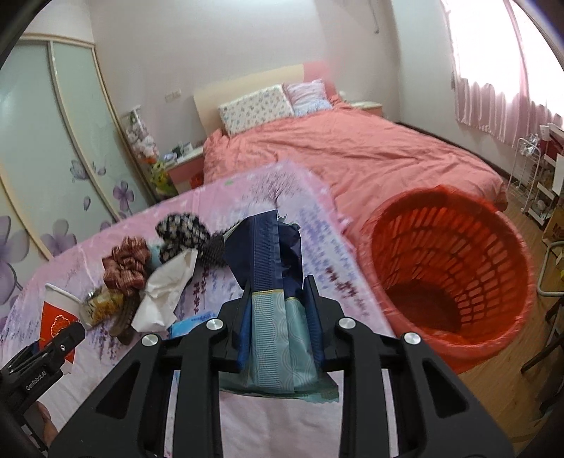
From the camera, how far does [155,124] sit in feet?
5.54

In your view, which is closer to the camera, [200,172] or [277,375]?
[277,375]

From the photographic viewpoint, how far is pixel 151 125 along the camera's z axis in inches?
66.07

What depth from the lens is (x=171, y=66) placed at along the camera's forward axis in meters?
1.41

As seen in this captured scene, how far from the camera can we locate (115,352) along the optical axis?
0.18 meters

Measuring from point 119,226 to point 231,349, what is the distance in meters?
0.54

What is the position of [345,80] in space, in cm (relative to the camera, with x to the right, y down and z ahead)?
(69.9, -164.4, 192.1)

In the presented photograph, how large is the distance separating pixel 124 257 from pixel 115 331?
94 millimetres

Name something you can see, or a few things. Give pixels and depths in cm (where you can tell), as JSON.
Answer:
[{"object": "red plastic basket", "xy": [440, 191], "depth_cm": 26.5}, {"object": "coral cover", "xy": [352, 152], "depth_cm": 99.5}, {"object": "white rack", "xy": [531, 175]}, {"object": "crumpled white tissue", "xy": [165, 292], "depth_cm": 19.9}, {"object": "blue packet", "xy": [190, 322]}, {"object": "brown-red ribbon bow", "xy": [124, 268], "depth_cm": 20.3}]

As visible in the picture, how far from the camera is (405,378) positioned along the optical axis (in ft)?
0.16

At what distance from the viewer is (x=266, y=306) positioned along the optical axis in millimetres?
89

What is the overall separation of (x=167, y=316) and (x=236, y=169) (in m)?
1.05

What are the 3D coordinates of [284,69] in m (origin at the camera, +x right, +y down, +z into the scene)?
(0.023, -1.543, 1.685)

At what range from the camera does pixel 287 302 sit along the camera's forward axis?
96 millimetres

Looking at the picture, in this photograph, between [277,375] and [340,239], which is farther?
[340,239]

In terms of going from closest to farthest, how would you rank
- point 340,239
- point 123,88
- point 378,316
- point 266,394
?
1. point 266,394
2. point 378,316
3. point 340,239
4. point 123,88

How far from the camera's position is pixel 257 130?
1.67 metres

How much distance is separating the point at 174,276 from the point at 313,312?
0.582 feet
